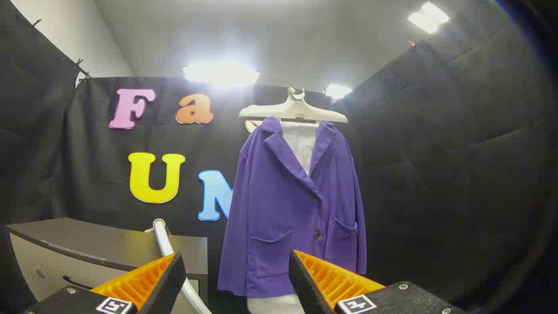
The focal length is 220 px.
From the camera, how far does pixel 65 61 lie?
0.683 metres

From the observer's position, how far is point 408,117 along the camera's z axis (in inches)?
37.46

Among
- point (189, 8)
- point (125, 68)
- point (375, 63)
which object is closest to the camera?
point (189, 8)

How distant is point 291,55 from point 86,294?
121.89 inches

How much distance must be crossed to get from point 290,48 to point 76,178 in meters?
2.746

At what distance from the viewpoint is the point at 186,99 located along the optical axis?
119.4 cm

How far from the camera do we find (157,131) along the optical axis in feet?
3.471

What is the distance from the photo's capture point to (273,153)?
625 millimetres

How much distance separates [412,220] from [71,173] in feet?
5.562

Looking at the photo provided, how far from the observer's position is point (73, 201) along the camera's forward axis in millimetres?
714

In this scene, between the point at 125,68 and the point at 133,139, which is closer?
the point at 133,139

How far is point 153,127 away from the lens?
41.44 inches

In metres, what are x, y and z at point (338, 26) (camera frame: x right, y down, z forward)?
(0.786, -1.718, 2.047)

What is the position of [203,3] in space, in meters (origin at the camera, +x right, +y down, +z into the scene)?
(-0.632, -1.774, 1.557)

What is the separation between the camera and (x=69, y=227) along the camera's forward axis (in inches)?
15.66

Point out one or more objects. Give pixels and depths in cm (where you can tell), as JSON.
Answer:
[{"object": "pale hanger", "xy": [293, 109]}, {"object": "grey cabinet", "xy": [89, 253], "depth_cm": 29.3}, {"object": "purple jacket", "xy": [293, 213], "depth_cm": 58.7}, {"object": "white steamer hose", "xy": [203, 307]}]

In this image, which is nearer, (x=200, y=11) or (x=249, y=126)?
(x=249, y=126)

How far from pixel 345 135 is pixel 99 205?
159.1 centimetres
